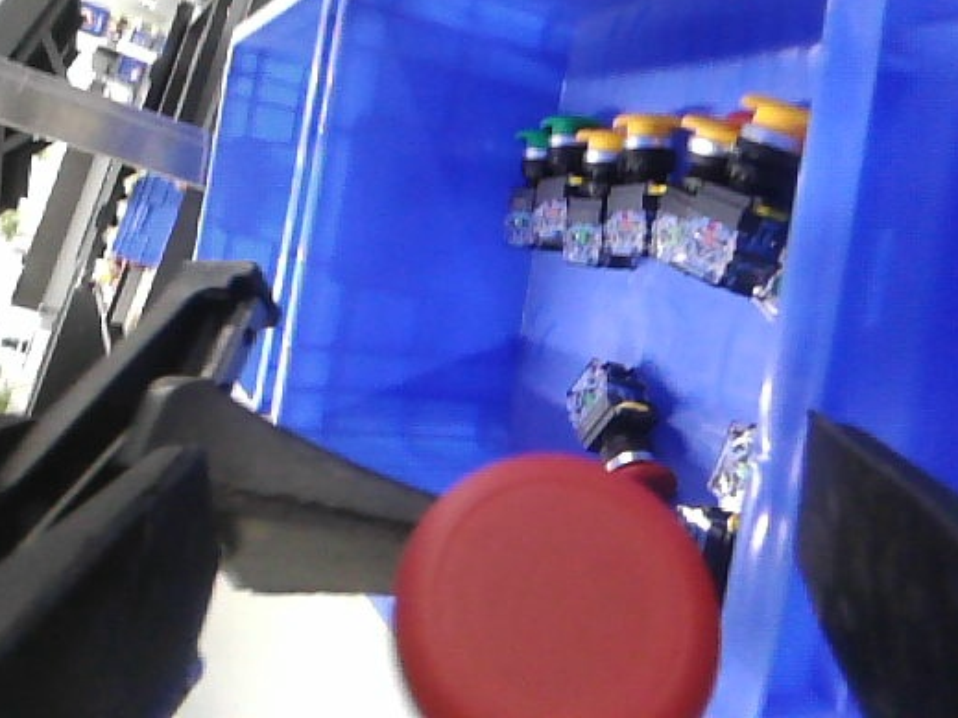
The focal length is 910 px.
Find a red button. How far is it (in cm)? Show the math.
Pixel: (556, 593)
Opposite edges: (395, 586), (713, 586)
Size in pixels = 713 − 395 = 318 px
True size ≈ 3.7 cm
Distance = focal length × true size ÷ size in pixels = 910 × 3.7 ÷ 318 = 10.6 cm
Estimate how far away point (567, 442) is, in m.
0.542
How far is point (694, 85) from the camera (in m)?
0.487
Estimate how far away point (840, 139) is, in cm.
18.9
